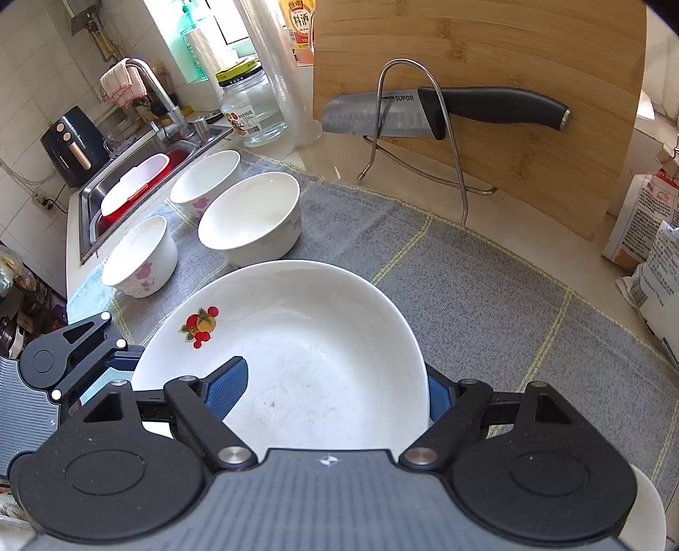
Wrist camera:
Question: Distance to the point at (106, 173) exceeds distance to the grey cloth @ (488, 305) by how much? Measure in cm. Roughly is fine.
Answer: 66

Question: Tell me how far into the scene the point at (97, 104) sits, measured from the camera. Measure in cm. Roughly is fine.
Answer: 123

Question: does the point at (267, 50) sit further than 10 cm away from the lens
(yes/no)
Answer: yes

